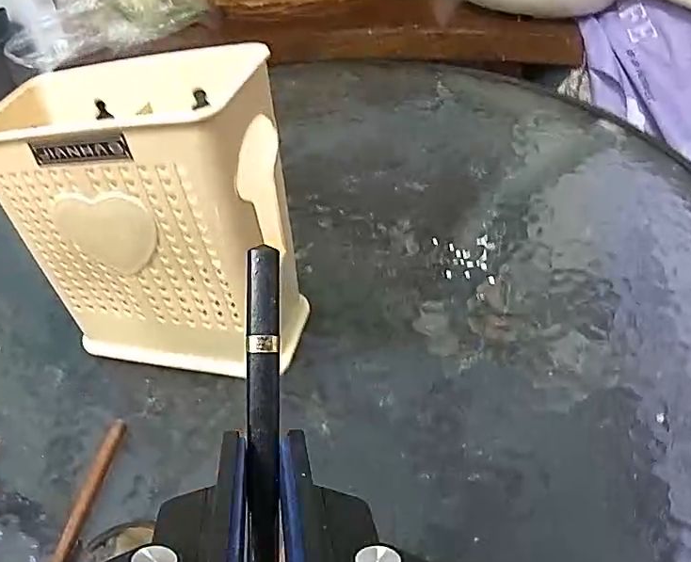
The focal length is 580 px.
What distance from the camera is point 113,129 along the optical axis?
0.206 metres

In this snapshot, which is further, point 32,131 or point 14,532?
point 14,532

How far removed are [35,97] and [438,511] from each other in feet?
0.955

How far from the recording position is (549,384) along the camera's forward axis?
0.929 feet

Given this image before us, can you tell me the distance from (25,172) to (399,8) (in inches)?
25.97

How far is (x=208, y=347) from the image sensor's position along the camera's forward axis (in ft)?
0.987

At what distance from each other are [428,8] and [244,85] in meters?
0.633

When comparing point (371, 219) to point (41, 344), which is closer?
point (41, 344)

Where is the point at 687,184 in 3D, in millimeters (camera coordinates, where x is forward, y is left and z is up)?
(397, -273, 76)

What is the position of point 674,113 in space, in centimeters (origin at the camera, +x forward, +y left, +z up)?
(58.3, -39.3, 19.4)

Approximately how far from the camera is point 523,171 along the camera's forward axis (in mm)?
427

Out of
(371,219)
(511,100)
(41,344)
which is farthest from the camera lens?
(511,100)

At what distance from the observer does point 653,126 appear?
2.013 ft

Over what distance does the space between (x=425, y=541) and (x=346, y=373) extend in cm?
10.3

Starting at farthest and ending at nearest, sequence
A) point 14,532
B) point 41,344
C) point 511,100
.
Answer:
point 511,100, point 41,344, point 14,532

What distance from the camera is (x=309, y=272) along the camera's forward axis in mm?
366

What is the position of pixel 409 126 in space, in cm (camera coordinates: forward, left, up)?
(49.7, -5.8, 13.5)

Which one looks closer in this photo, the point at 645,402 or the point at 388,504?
the point at 388,504

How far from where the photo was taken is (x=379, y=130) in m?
0.495

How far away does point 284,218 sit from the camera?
289 mm

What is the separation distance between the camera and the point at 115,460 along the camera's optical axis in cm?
27.1

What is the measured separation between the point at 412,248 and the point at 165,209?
7.25 inches

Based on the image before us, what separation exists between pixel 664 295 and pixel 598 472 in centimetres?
13.4
